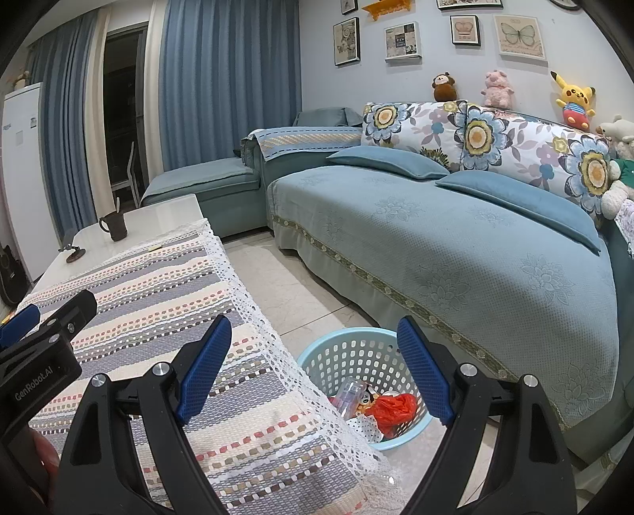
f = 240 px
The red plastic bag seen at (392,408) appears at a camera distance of thirty-eight centimetres.
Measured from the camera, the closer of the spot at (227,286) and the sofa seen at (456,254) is the spot at (227,286).
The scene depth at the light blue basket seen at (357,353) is fifty-one centimetres.
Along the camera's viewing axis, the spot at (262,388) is twenty-three centimetres out.
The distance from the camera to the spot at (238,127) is two hundred nine centimetres.
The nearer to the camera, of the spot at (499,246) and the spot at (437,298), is the spot at (499,246).
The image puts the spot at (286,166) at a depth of one hundred twenty-four centimetres.
